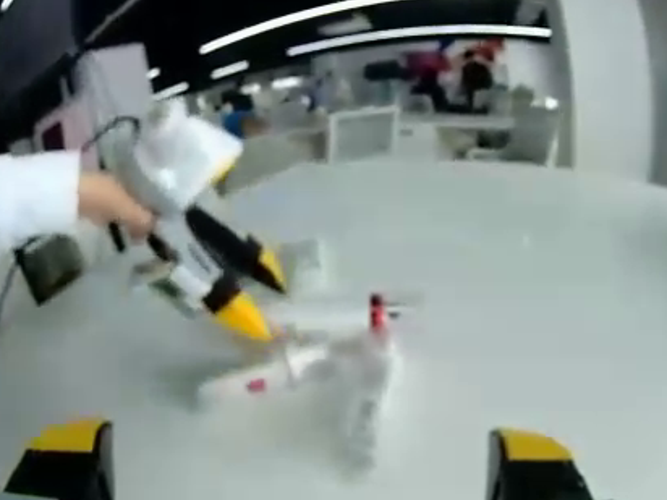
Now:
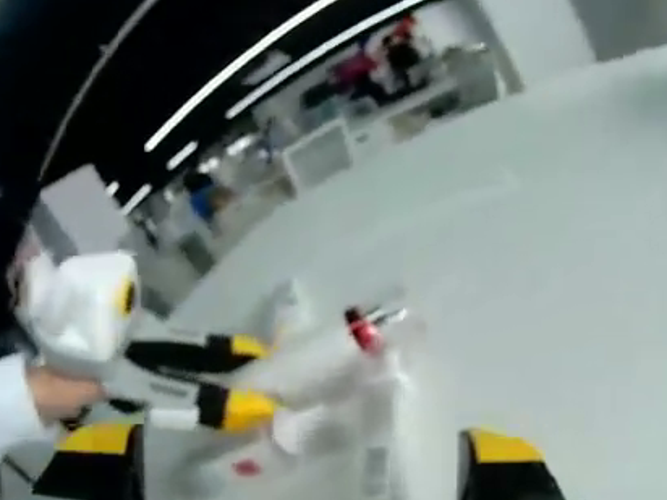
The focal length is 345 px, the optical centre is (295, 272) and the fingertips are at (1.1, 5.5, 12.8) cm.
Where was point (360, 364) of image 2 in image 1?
[367, 338]
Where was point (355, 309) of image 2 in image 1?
[378, 296]
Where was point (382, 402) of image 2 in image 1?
[380, 370]
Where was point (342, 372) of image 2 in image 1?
[351, 337]
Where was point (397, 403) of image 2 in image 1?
[390, 374]
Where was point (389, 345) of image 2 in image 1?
[390, 332]
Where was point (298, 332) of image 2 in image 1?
[320, 293]
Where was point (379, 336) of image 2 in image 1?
[387, 323]
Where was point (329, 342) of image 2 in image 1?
[348, 312]
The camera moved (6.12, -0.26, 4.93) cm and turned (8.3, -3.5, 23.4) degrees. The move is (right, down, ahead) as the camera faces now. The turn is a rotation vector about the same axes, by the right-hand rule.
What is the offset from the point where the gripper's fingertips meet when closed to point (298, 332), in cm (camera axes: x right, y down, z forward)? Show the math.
In image 1: (320, 293)
Lens distortion: small
Corrected for the turn = (320, 293) rotated by (-8.3, 3.5, -23.4) degrees = (358, 327)
Shift in x = 358 - 298 = 60 px
Pixels from centre = 358 - 295 = 63 px
Depth = (focal length × move right - pixels from centre × move ahead) / shift = (345 × 6.12 - 63 × 4.93) / 60 = (2111.4 - 310.59) / 60 = 1800.81 / 60 = 30.0 cm
Right of the camera = (x - centre x) × depth / focal length = (298 - 295) × 30.0 / 345 = 0.3 cm
Down from the camera = (y - centre y) × depth / focal length = (332 - 272) × 30.0 / 345 = 5.2 cm
From the fingertips = (right, down, depth) - fingertips = (0.3, 5.2, 30.0) - (1.1, 5.5, 12.8) = (-0.8, -0.3, 17.2) cm
Between the fingers? no
